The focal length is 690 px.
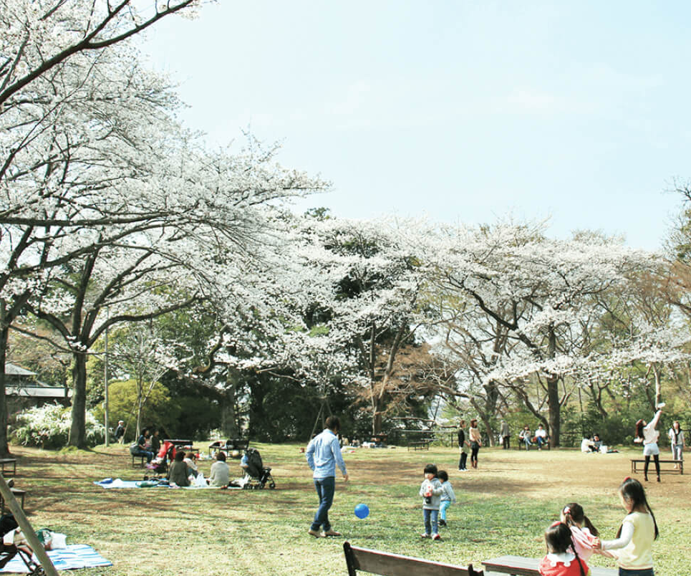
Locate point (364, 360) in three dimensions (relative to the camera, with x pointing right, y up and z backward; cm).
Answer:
(98, -372, -3523)

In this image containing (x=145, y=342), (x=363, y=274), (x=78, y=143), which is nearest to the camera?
(x=78, y=143)

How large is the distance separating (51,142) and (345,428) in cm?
2382

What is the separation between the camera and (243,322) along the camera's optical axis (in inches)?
784

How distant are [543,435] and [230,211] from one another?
2207 centimetres

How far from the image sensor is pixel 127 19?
1082cm

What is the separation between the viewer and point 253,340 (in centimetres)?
2825

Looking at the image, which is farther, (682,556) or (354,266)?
(354,266)

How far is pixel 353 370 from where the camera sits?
34.5 metres

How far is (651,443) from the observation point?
51.3ft

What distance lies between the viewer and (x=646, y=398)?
36396mm

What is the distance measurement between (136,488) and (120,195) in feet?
21.0

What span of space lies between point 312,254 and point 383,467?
1627 cm

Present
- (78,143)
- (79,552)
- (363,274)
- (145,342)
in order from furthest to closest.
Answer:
(363,274) → (145,342) → (78,143) → (79,552)

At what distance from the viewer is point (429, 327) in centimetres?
3528

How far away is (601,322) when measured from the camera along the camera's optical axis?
3413cm

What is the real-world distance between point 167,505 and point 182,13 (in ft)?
25.6

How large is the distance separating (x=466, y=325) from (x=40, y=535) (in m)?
29.0

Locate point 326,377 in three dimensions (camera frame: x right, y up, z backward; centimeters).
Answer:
(-90, -429, -3315)

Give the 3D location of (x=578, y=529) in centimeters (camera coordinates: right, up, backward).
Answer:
(156, -163, -466)

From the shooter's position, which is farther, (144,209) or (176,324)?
(176,324)

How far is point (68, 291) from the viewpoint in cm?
2975

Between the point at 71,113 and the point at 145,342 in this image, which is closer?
the point at 71,113
